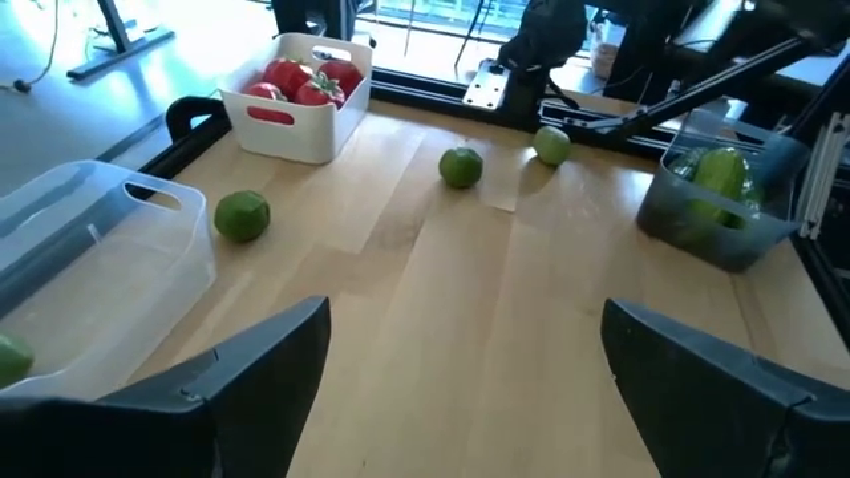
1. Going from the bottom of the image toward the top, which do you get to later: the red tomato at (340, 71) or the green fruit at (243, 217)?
The red tomato.
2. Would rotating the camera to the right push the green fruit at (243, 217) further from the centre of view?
Yes.
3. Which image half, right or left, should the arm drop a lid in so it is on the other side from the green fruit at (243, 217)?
Right.
